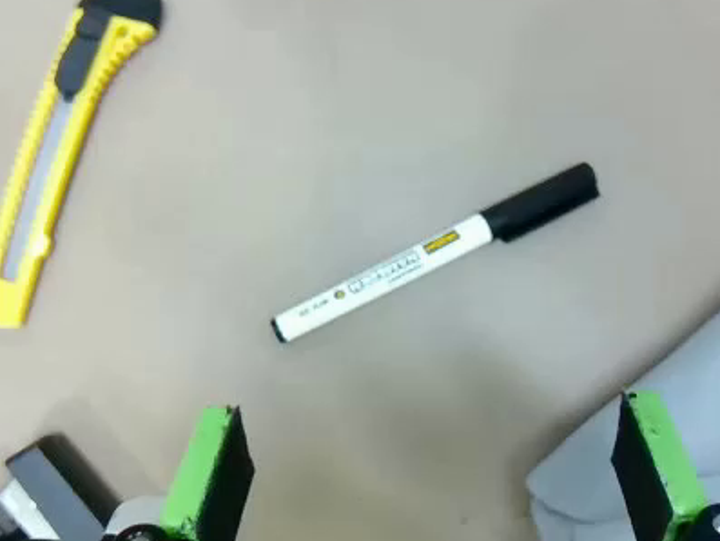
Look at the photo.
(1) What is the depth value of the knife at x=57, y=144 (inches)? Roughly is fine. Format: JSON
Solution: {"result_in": 9}
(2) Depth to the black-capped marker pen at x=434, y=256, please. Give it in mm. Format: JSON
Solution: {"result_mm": 249}
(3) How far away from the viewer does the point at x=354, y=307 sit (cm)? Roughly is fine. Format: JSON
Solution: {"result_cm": 25}
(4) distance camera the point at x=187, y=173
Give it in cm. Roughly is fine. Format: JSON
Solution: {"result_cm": 25}
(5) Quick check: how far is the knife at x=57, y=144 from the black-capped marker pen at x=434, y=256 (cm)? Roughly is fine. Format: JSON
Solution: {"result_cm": 16}
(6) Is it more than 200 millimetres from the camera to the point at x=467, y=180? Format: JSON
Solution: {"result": true}
